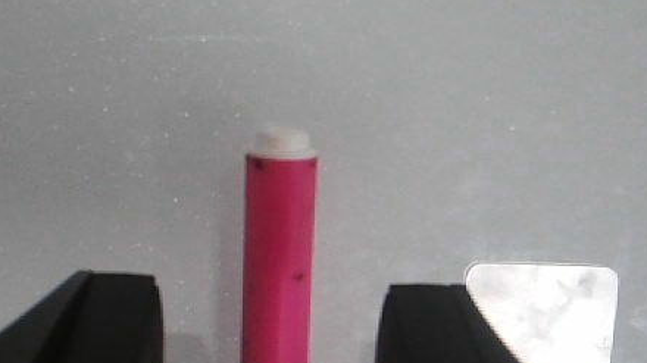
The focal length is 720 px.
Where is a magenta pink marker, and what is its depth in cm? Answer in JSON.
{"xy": [281, 160], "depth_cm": 15.2}
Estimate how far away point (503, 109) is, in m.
0.167
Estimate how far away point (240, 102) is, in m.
0.164
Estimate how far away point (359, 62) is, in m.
0.164
